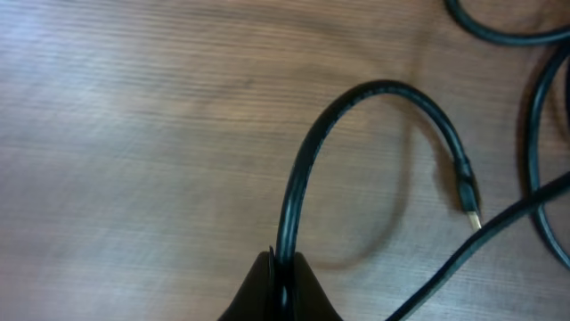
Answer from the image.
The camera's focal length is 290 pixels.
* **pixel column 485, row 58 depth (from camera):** 15.0 centimetres
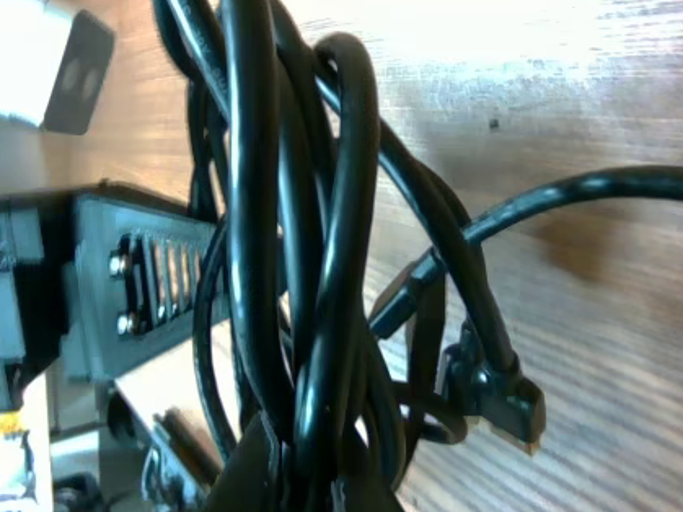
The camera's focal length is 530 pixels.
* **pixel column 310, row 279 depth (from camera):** 8.2 centimetres
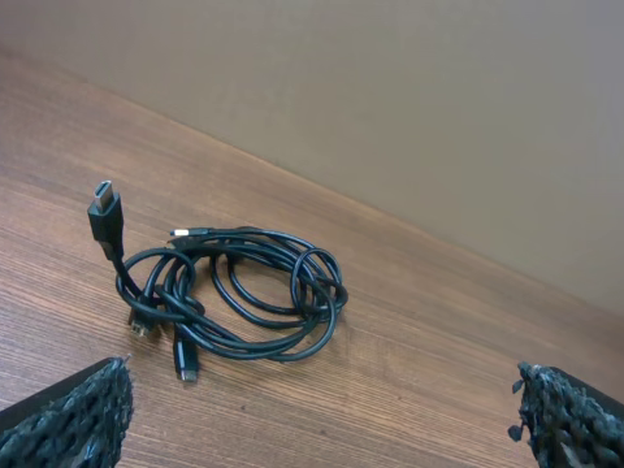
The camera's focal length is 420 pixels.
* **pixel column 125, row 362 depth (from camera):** 27.2 centimetres
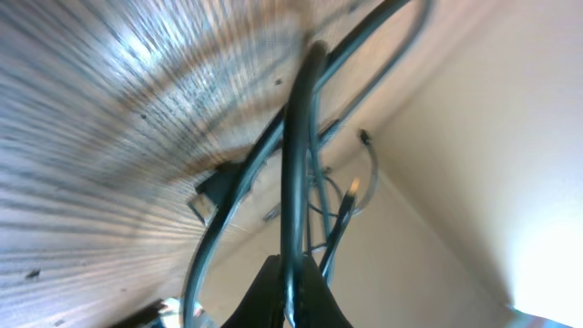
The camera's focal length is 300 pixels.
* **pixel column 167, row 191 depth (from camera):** 13.4 centimetres
